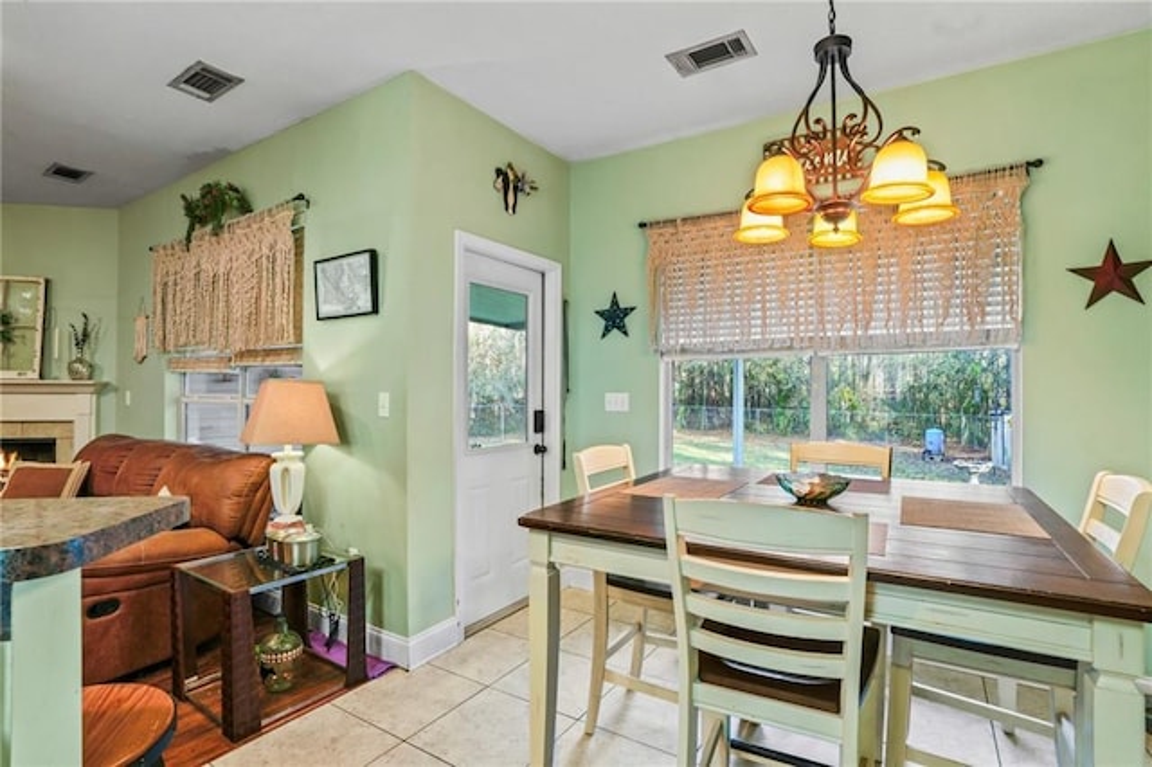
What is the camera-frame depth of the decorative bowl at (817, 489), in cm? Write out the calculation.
Edge pixels: (775, 479), (850, 481)
Actual span parallel to the image plane ≈ 24.5 cm
Span in pixels = √((850 − 775)² + (481 − 479)²) = 75 px
Focal length ≈ 570 px
Depth = focal length × actual span ÷ span in pixels = 570 × 24.5 ÷ 75 = 186.2 cm
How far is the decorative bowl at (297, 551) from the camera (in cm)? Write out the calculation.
Edge pixels: (266, 547), (321, 547)
Actual span parallel to the image plane ≈ 23.0 cm
Span in pixels = 321 − 266 = 55 px
Depth = focal length × actual span ÷ span in pixels = 570 × 23.0 ÷ 55 = 238.4 cm
